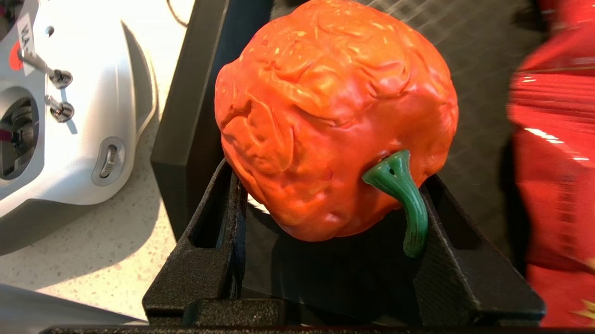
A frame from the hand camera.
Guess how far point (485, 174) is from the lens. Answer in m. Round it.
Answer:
0.16 m.
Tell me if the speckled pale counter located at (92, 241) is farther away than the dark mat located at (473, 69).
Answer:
Yes.
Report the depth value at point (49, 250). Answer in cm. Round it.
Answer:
22 cm.
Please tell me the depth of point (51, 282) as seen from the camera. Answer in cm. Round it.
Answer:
22 cm.
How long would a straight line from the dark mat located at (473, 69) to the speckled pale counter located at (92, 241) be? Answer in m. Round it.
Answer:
0.28 m.
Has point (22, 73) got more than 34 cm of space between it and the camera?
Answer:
No.
